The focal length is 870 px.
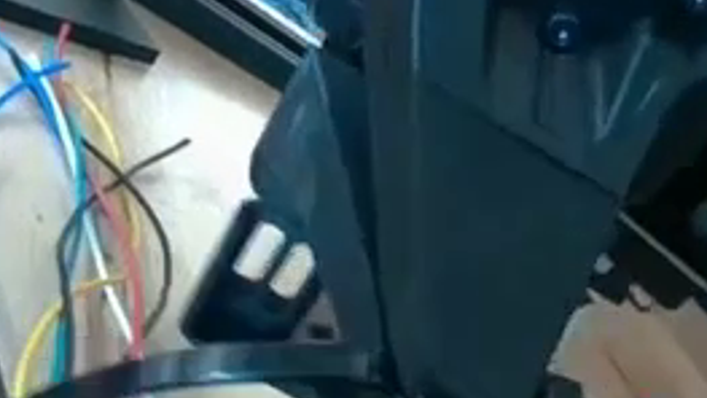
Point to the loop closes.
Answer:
(178, 369)

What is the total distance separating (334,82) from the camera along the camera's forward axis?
0.408 feet

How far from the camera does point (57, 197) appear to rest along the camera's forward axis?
0.304 metres

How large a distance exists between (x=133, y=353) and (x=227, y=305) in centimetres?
7.6

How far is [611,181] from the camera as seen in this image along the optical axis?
0.347ft

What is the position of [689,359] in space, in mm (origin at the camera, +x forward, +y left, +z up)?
(2731, -1092, -516)

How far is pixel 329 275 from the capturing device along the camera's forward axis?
0.345 feet

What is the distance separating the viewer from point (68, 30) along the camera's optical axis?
1.330ft

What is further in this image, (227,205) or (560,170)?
(227,205)

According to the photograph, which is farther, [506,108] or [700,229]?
[700,229]

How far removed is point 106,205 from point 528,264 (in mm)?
250

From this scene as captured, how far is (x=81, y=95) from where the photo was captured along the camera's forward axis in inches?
14.89

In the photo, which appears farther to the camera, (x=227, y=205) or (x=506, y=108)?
(x=227, y=205)

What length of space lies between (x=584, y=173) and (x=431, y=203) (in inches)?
0.89

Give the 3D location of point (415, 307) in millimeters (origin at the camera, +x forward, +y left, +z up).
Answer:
(87, -6, -11)

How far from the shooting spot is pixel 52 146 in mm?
328

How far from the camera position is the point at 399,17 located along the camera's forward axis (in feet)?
0.361
